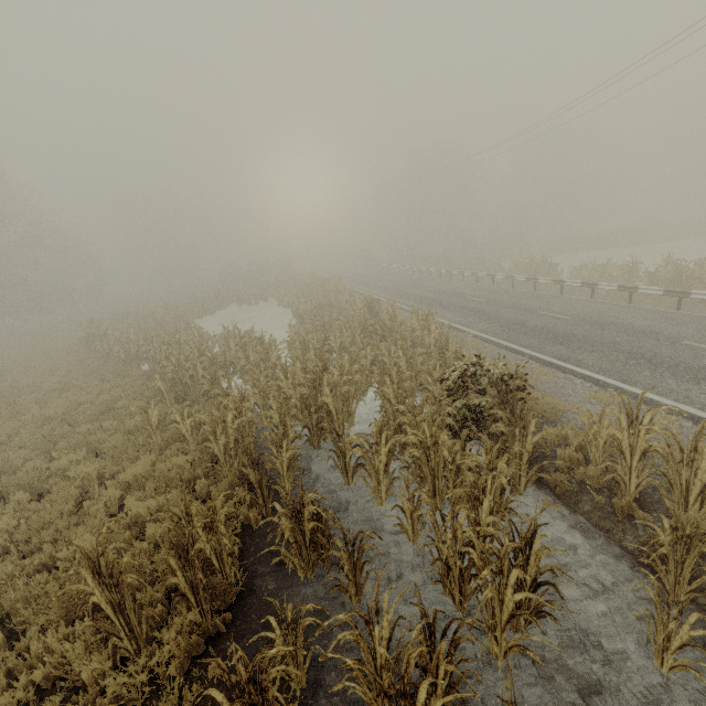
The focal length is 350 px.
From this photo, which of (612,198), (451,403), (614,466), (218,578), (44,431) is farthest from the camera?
(612,198)

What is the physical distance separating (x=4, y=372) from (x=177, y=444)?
17340mm

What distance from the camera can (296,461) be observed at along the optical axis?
23.6 ft

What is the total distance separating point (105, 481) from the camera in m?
7.96

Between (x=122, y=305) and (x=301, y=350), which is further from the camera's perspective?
(x=122, y=305)

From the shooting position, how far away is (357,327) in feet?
45.3

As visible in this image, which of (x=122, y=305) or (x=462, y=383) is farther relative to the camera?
(x=122, y=305)

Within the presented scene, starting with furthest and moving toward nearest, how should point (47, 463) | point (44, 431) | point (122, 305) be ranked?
point (122, 305), point (44, 431), point (47, 463)

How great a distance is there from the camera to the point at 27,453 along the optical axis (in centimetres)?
977

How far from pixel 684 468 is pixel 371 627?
4.42 meters

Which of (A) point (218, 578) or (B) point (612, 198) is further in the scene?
(B) point (612, 198)

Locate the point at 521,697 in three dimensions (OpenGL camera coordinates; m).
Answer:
(1.80, -3.68, -3.77)

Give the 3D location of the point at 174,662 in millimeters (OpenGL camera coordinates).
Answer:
(-2135, -3708, -4230)

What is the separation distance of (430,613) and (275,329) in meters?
22.3

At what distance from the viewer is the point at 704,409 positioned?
7438 millimetres

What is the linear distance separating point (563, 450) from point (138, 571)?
7364mm

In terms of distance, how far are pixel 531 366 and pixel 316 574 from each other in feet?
28.0

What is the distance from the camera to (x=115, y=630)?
4391 millimetres
